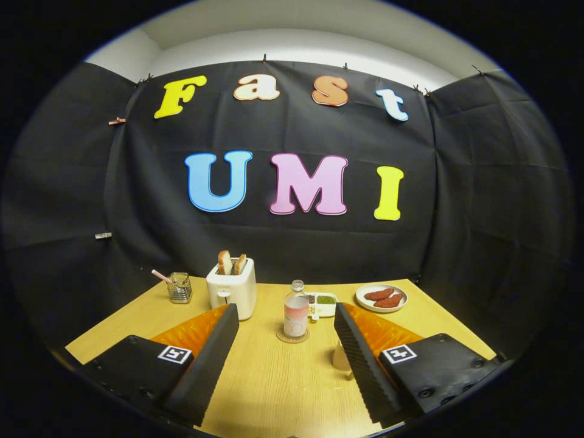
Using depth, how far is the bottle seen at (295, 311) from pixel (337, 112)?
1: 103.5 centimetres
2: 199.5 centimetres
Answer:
1
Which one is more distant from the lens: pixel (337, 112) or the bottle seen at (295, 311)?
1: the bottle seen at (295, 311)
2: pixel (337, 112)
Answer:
2
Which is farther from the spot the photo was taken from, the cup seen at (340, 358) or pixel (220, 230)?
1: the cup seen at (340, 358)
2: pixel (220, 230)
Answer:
2
